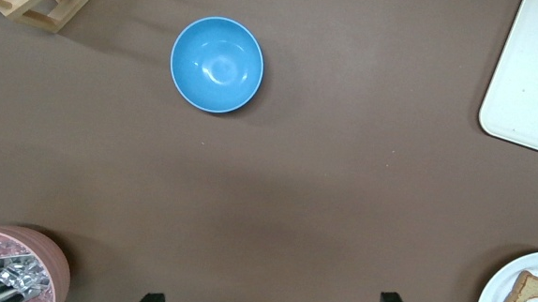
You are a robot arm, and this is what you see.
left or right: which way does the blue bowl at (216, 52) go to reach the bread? Right.
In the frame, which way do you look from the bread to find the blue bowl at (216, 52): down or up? Up.
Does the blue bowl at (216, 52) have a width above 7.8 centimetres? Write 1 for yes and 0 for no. 1
